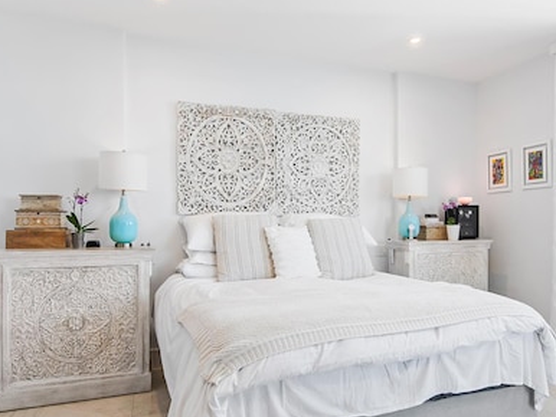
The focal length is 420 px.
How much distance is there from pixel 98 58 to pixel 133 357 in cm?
213

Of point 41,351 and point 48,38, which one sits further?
point 48,38

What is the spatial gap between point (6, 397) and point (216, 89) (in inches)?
100

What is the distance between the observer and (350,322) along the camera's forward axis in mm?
1535

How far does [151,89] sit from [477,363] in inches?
114

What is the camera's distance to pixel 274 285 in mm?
2465

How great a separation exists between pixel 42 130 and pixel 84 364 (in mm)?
1632

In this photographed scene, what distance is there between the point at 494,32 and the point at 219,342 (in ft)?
10.0

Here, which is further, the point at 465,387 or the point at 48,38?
the point at 48,38

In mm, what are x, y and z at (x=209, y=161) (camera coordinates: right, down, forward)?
(-531, -360, 3386)

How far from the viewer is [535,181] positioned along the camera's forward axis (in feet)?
11.3

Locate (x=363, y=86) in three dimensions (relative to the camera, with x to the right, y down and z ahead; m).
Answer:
(0.80, -1.10, 3.87)

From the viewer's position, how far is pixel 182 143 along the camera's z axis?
10.9ft

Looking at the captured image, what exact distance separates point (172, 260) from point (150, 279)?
0.26 meters

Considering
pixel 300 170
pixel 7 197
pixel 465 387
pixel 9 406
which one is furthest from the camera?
pixel 300 170

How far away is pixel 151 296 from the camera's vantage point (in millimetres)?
3246

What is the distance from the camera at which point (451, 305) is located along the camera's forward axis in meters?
1.75

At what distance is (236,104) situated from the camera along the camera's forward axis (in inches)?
138

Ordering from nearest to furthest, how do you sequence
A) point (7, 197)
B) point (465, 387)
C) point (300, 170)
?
1. point (465, 387)
2. point (7, 197)
3. point (300, 170)

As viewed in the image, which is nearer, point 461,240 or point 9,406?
point 9,406

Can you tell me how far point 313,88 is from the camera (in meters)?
3.71

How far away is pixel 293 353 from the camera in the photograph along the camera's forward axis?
141 cm

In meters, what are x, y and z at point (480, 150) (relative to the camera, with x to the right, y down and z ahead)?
(2.04, -0.58, 4.13)
